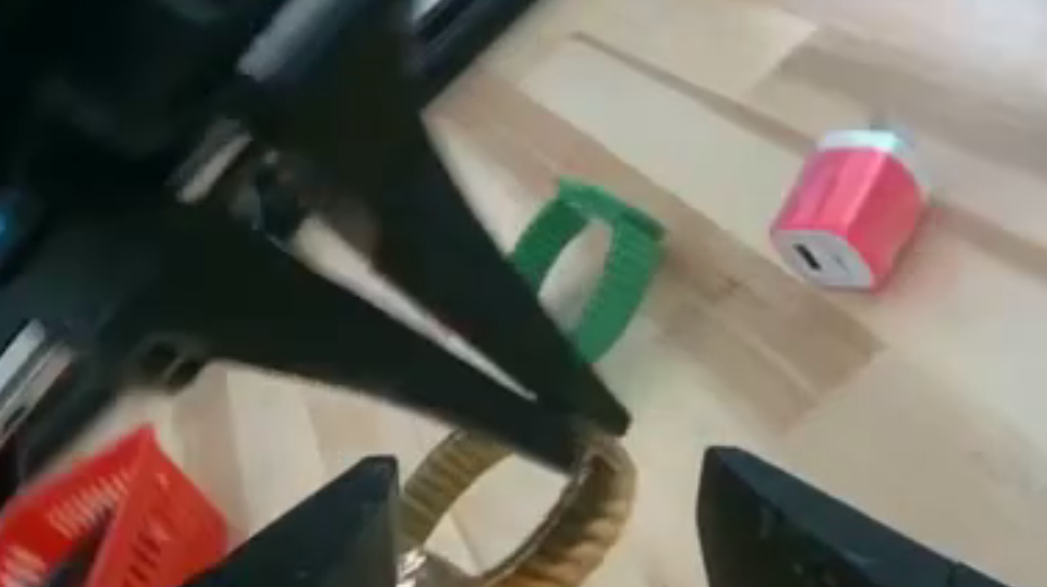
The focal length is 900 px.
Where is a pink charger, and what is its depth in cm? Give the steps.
Location: (854, 206)
Opposite edges: (813, 282), (894, 133)
Span in pixels = sqrt((894 - 813)**2 + (282 - 133)**2) = 170 px
Actual span ~ 4.5 cm
Distance = focal length * actual span / span in pixels = 900 * 4.5 / 170 = 23.8 cm
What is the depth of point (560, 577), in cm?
13.0
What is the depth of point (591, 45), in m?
0.456
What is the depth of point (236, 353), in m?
0.125
